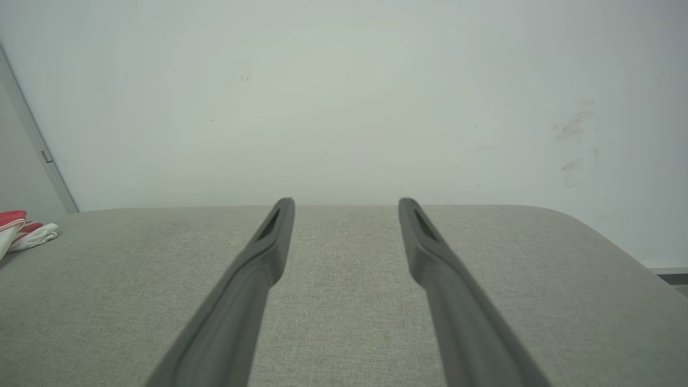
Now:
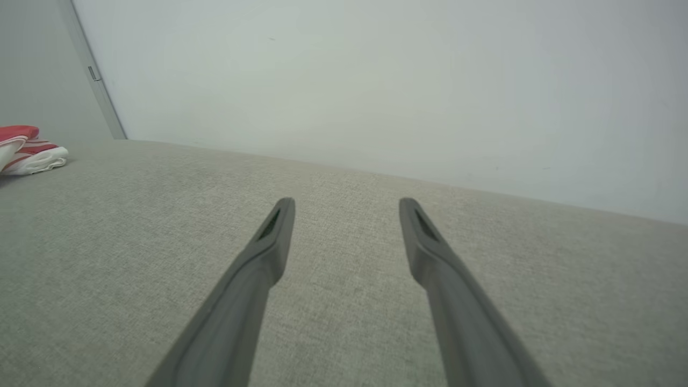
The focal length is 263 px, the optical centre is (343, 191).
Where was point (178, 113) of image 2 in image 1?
[133, 182]
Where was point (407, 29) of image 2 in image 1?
[307, 110]
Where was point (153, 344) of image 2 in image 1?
[185, 304]
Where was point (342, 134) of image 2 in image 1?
[275, 181]
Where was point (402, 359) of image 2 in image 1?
[305, 283]
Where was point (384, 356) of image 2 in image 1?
[297, 283]
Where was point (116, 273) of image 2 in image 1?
[147, 284]
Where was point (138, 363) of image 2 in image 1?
[180, 312]
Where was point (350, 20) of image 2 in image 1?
[268, 106]
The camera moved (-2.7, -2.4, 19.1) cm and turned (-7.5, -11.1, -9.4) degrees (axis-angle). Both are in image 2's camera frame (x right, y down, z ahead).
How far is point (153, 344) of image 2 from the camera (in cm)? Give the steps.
Match in image 1: (185, 304)
Lens distortion: small
Corrected for the turn = (185, 304) rotated by (7.5, 11.1, 9.4) degrees = (241, 237)
Shift in y = 237 - 344 = -107 px
Pixels from centre = 237 - 191 = 46 px
Depth = (focal length · move down - pixels from centre · move ahead) / shift = (263 · (-2.4) - 46 · 19.1) / (-107) = (-631.2 - 878.6) / (-107) = -1509.8 / (-107) = 14.1 cm
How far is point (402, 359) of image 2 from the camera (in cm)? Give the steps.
Match in image 1: (305, 283)
Lens distortion: small
Corrected for the turn = (305, 283) rotated by (7.5, 11.1, 9.4) degrees = (345, 242)
Shift in y = 242 - 359 = -117 px
Pixels from centre = 242 - 191 = 51 px
Depth = (focal length · move down - pixels from centre · move ahead) / shift = (263 · (-2.4) - 51 · 19.1) / (-117) = (-631.2 - 974.1) / (-117) = -1605.3 / (-117) = 13.7 cm
